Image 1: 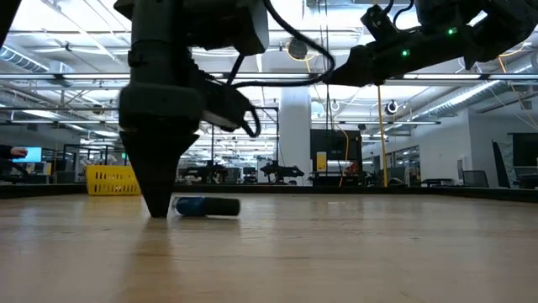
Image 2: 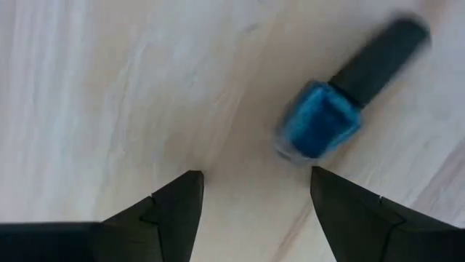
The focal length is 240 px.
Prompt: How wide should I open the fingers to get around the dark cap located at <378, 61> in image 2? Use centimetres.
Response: I'd put it at 1.6 centimetres.

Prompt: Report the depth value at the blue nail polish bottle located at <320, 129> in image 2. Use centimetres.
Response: 9.1 centimetres from the camera.

